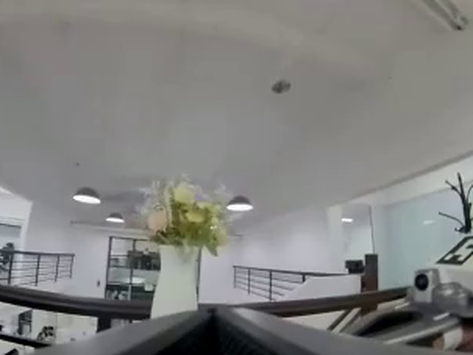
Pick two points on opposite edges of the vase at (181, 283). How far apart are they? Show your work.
True span ≈ 7.9 cm
Endpoints: (157, 282), (199, 284)
Span in pixels = sqrt((199 - 157)^2 + (284 - 282)^2) = 42 px
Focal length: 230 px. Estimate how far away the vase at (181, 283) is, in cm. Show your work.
Distance = focal length * true span / span in pixels = 230 * 7.9 / 42 = 43.3 cm
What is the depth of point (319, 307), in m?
1.028
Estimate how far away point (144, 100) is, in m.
3.252
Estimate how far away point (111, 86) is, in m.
2.999
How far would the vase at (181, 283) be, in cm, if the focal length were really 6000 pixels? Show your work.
Distance = focal length * true span / span in pixels = 6000 * 7.9 / 42 = 1128.6 cm
